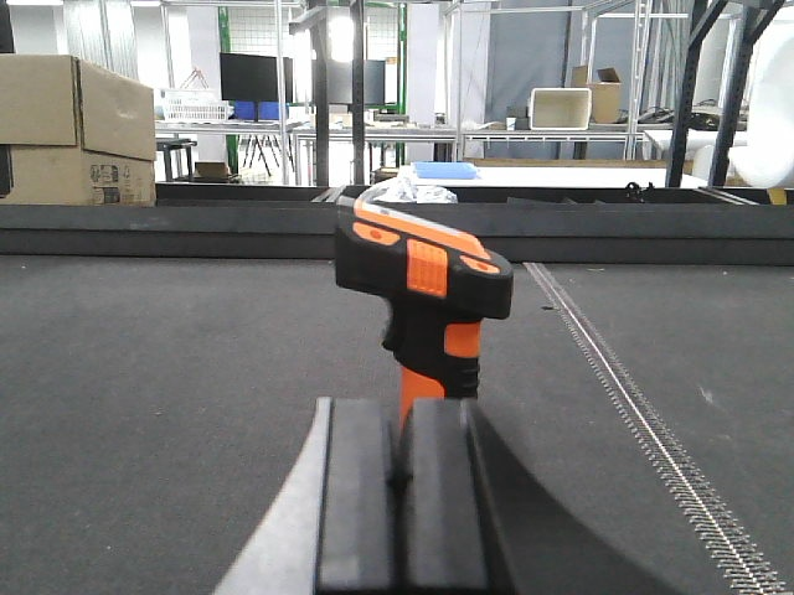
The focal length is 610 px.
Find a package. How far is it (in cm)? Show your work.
Pixel: (76, 120)
Endpoints: (77, 60), (77, 203)
Span in the image = 203 - 60 = 143 px
Physical span ≈ 21.5 cm
Depth = focal length · physical span / span in the image = 610 · 21.5 / 143 = 91.7 cm
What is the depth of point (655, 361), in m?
0.587
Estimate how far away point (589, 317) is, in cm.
69.6
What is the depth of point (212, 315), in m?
0.695
